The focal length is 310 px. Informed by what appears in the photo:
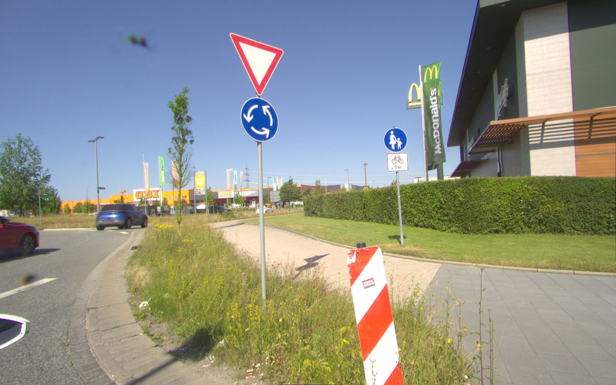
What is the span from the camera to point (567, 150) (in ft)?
43.3

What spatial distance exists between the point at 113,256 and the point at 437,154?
20213 millimetres

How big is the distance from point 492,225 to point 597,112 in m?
7.29

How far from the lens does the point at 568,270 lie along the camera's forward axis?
5.34m

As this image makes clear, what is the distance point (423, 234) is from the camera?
10.3 metres

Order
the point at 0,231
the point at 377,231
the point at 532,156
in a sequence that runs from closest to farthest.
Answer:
the point at 0,231 < the point at 377,231 < the point at 532,156

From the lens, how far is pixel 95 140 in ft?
86.7

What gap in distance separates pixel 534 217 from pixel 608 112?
6833 millimetres

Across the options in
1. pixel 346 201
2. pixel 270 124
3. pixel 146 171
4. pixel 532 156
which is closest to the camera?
pixel 270 124

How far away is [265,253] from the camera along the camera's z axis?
8.28 meters

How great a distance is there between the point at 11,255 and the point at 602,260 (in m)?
14.0

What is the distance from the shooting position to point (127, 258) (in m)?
8.21

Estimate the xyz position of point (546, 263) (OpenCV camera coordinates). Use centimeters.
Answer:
(430, 114, 570)

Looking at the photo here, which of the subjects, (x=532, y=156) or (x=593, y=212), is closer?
(x=593, y=212)

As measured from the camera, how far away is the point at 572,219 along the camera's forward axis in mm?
8535

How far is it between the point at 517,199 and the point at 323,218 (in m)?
12.6

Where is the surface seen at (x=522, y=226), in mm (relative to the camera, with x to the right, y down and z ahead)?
(6202, 787, 9118)

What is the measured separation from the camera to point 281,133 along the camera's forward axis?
4.56 meters

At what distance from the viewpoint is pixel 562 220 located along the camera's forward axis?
8631 millimetres

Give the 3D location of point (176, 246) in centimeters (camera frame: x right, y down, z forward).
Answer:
(-382, 133, 910)

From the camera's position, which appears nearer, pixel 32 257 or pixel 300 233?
pixel 32 257

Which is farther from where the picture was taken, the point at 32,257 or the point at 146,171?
the point at 146,171

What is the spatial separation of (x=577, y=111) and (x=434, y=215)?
8148 mm
